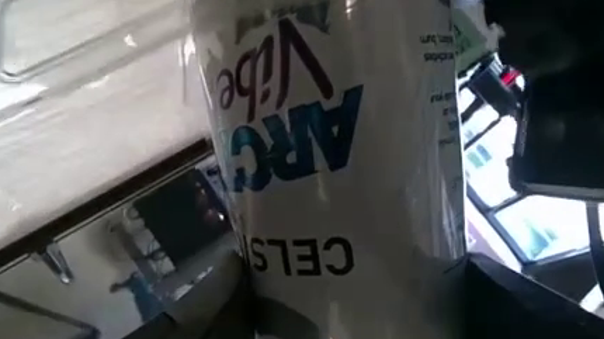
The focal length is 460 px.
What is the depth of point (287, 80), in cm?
8.6
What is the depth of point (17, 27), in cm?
24.8
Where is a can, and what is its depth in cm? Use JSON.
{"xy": [322, 16], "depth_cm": 8.4}
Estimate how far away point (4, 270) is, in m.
0.44
